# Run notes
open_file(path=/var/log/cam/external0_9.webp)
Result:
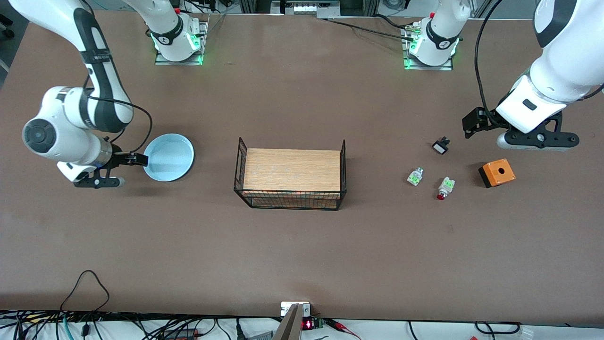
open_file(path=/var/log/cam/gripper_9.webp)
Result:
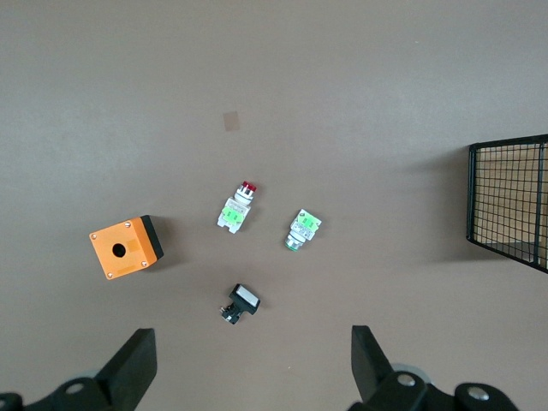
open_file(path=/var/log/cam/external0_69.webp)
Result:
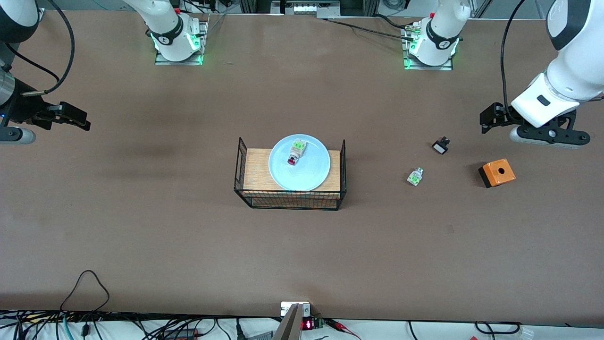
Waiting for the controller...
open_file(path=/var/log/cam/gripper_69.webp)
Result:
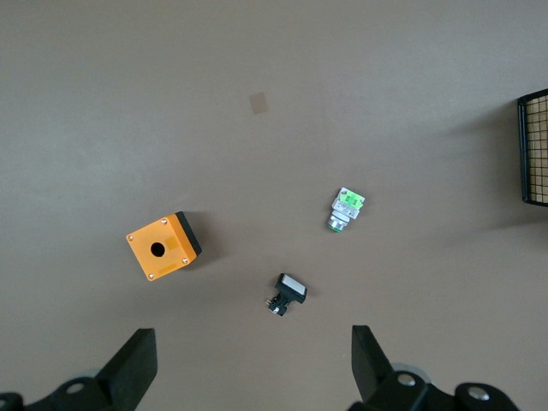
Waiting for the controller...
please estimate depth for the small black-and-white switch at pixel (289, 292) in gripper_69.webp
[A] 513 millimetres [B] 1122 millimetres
[A]
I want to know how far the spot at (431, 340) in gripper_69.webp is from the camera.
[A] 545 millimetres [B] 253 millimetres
[A]
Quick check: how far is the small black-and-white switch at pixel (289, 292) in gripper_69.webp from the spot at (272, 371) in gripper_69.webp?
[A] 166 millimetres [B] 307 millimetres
[A]
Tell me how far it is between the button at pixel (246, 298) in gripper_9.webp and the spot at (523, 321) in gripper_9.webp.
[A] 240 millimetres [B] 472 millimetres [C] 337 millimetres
[B]
